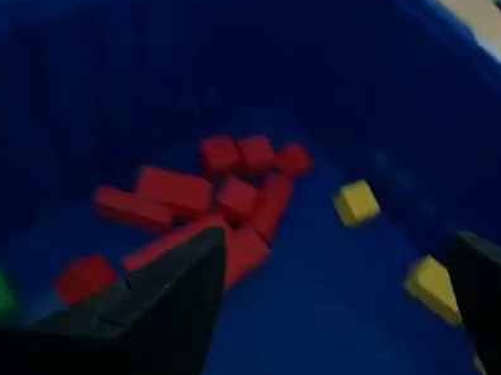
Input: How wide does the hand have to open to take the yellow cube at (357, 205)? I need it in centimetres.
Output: 3.9 cm
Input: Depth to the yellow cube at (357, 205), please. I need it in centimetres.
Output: 40.2 cm
